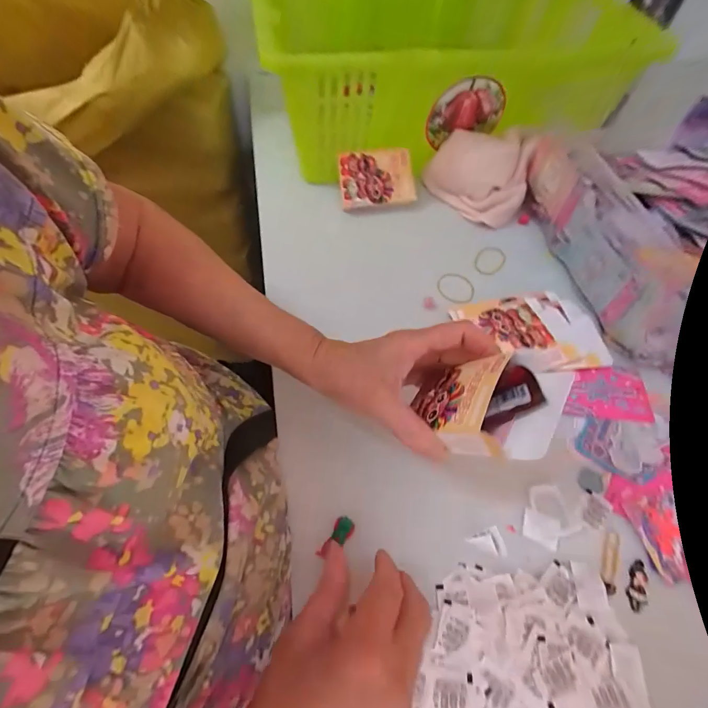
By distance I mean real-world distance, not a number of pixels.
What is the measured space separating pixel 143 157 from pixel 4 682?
674mm

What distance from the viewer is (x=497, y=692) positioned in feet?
0.845

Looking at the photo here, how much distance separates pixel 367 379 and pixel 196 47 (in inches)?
21.64

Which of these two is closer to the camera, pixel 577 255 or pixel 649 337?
pixel 649 337

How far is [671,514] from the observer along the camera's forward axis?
0.316 metres

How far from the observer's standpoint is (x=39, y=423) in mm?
145

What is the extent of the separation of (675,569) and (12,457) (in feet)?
1.400

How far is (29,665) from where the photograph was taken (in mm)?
143

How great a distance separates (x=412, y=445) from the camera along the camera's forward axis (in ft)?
0.857

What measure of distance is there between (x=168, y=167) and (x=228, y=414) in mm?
519

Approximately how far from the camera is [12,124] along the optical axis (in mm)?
195

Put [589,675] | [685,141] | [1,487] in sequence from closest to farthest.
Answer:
[1,487], [589,675], [685,141]

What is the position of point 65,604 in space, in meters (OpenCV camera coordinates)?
(-0.124, 0.108, 0.163)

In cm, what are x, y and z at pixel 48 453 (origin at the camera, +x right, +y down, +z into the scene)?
(-11.9, 3.9, 14.8)

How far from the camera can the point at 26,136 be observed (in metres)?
0.200

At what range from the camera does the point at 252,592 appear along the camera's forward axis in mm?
247

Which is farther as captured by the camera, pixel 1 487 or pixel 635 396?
pixel 635 396

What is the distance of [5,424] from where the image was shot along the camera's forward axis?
5.36 inches

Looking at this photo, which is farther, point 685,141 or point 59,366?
point 685,141

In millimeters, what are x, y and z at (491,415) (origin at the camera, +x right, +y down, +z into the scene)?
(87, 39, 241)

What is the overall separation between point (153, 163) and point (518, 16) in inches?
24.54

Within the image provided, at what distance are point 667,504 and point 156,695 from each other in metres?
0.388

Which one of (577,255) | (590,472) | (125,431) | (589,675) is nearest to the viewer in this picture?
(125,431)
